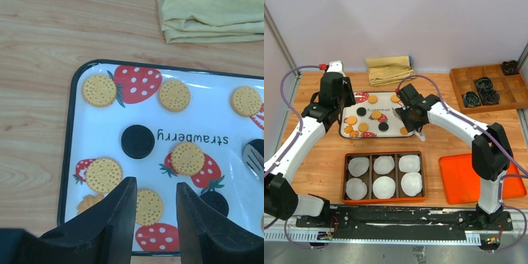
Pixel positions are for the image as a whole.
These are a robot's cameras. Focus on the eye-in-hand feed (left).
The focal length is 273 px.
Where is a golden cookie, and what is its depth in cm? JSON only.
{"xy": [150, 206], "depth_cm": 36.6}
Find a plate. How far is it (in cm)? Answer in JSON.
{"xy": [72, 124], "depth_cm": 37.4}
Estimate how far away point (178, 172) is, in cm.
38.3
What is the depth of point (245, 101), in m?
0.417
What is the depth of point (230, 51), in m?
0.443
